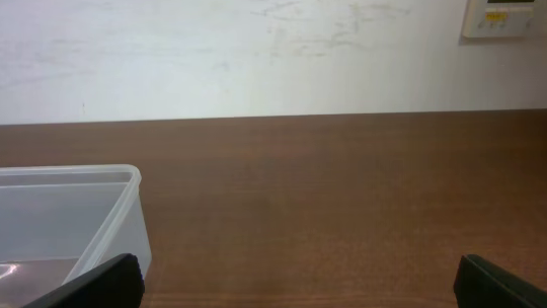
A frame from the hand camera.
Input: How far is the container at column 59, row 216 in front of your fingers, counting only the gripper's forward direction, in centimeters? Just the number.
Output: 17.0
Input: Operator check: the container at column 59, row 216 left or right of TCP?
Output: left
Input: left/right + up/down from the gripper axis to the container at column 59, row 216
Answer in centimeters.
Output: 21.5 to the left; 10.6 down
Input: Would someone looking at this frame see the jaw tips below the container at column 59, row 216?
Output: yes
